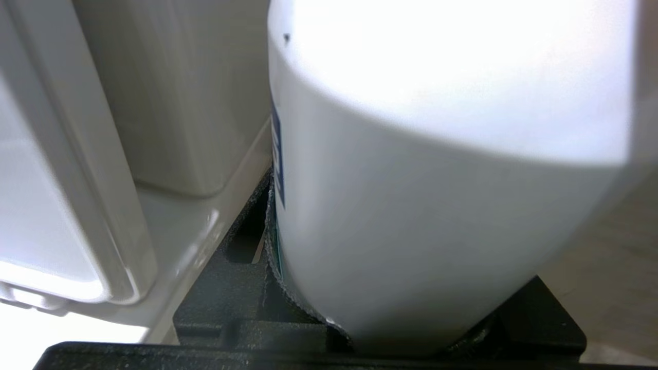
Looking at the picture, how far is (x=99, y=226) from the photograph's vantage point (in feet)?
0.510

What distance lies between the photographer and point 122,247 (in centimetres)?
17.4

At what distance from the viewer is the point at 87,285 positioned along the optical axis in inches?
6.89

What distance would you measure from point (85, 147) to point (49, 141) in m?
0.014

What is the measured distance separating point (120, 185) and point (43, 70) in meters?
0.064

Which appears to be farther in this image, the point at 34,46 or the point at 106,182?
the point at 106,182

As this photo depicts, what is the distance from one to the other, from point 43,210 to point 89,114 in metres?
0.047

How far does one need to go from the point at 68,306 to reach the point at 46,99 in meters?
0.147

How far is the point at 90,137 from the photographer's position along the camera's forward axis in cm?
13.8

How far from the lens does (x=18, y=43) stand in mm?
104

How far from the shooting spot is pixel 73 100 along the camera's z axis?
0.126 meters

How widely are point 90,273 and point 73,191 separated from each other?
54 mm

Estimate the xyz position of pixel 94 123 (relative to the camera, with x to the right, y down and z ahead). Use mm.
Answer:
(-100, -26, 139)

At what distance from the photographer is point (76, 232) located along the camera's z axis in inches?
5.86

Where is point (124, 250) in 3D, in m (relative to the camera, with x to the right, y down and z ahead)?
(-0.110, 0.035, 0.175)

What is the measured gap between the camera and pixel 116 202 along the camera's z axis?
161 millimetres

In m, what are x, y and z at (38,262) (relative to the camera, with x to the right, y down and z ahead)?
(-0.147, 0.039, 0.166)

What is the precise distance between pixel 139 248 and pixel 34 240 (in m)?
0.047

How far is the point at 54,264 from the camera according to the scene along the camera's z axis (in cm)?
16.6
